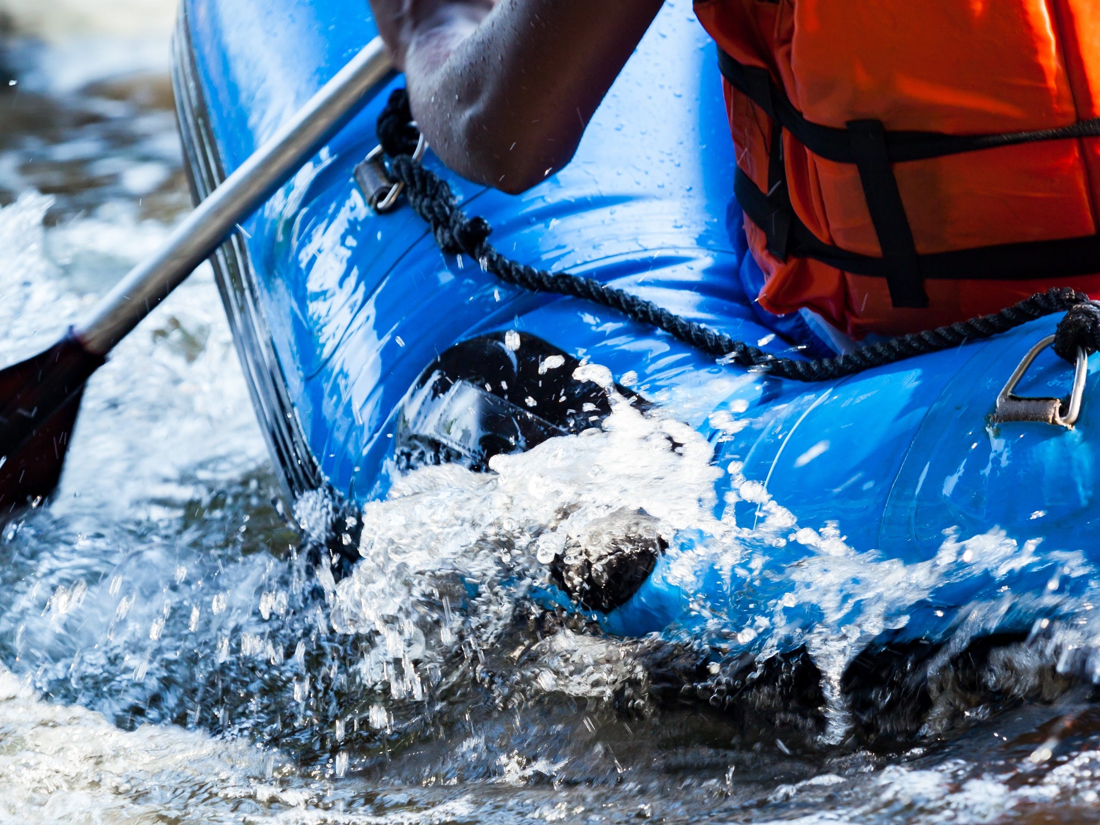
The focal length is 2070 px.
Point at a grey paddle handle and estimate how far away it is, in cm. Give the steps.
Location: (236, 199)
Endpoints: (86, 347), (384, 54)
Size in the image = sqrt((384 - 86)^2 + (347 - 54)^2) = 418 px
Actual size: about 35.5 cm
Distance from the camera = focal length * actual size / size in the image = 2070 * 35.5 / 418 = 175.8 cm
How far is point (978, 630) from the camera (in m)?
1.19
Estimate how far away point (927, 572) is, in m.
1.18
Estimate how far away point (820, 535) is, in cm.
119.7
